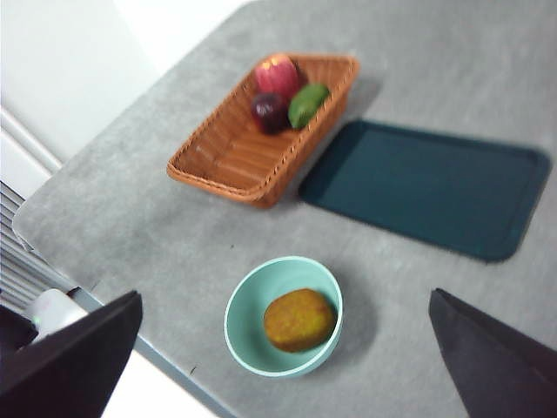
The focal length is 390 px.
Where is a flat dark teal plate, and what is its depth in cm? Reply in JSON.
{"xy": [426, 187], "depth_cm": 47.1}
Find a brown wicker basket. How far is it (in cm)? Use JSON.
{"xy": [234, 157], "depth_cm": 61.5}
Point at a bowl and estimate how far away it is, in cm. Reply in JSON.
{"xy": [245, 304], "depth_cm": 40.8}
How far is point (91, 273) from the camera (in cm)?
57.3
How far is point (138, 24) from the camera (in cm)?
129.5
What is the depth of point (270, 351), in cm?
39.6
